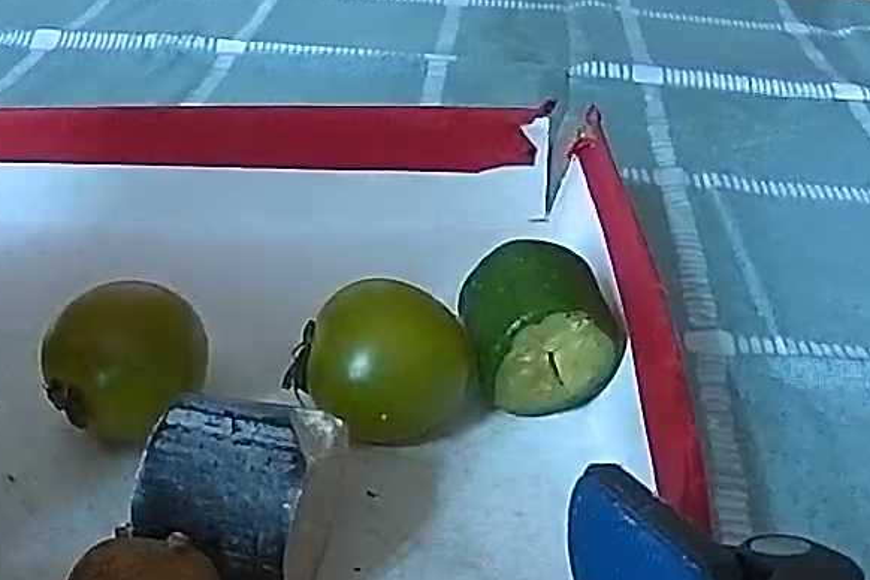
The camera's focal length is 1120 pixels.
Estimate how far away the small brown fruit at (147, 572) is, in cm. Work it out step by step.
True size ~ 2.4 cm
Edges: (74, 566), (219, 579)
Apparent size = sqrt((219 - 74)**2 + (579 - 566)**2) = 146 px
Distance = focal length * true size / apparent size = 1120 * 2.4 / 146 = 18.4 cm
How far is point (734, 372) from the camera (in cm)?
25.9
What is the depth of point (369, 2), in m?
0.55
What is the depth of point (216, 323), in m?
0.28
